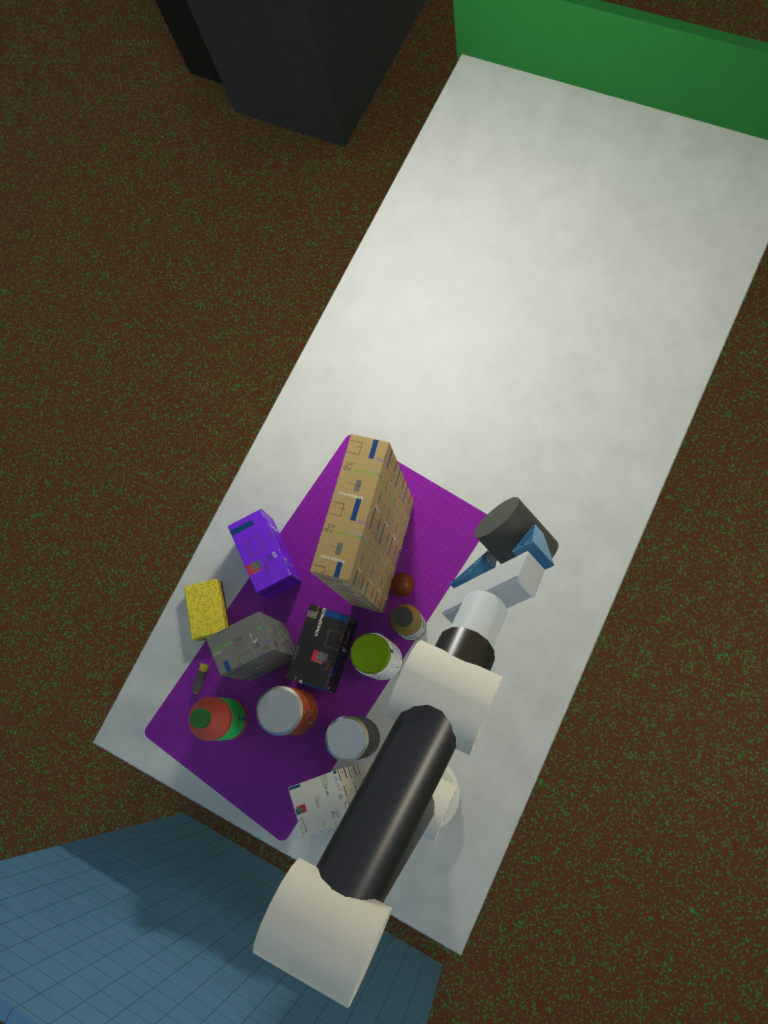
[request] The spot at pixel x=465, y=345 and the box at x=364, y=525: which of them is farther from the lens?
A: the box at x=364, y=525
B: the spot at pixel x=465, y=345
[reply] B
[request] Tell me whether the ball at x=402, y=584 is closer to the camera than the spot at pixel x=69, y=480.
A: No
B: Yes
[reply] B
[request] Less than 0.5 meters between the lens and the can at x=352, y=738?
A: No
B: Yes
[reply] A
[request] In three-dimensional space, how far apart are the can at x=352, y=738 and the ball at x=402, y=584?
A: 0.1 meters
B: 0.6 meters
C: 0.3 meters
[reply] C
